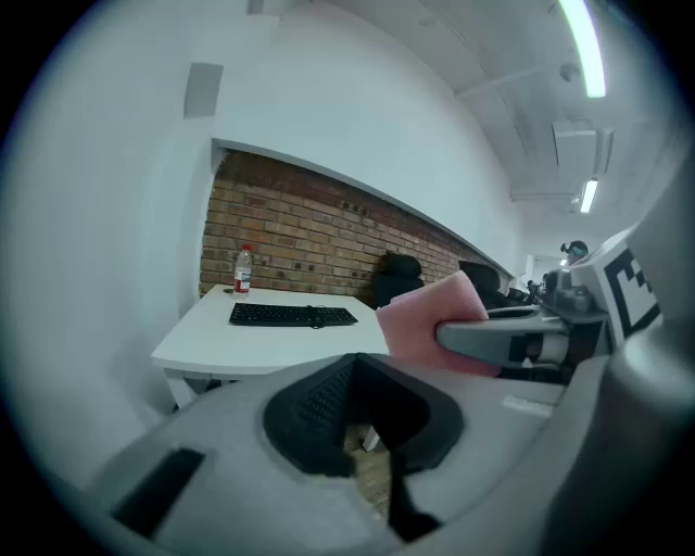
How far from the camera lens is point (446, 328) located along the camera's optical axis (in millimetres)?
130

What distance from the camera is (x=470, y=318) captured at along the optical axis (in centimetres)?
12.6

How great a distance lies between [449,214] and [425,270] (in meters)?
0.530

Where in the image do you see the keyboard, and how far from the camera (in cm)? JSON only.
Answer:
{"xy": [292, 314], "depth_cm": 54.6}

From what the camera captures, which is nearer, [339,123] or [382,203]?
[339,123]

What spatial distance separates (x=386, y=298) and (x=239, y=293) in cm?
78.0

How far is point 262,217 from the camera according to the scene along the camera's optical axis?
2.477ft

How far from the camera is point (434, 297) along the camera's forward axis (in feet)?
0.476

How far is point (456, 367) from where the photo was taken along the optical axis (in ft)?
0.415

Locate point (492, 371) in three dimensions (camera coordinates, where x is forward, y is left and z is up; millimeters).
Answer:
(104, -122, -84)

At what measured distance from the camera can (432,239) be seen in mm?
1387

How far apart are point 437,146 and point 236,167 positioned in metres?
1.409

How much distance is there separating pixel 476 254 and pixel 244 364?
253.0cm

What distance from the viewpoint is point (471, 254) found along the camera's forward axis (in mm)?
1825

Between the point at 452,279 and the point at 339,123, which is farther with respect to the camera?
the point at 339,123

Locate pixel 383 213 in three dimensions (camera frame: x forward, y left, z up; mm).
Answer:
(1091, -222, 434)

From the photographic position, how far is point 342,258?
39.76 inches

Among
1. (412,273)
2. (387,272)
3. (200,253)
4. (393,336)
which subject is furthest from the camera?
(412,273)
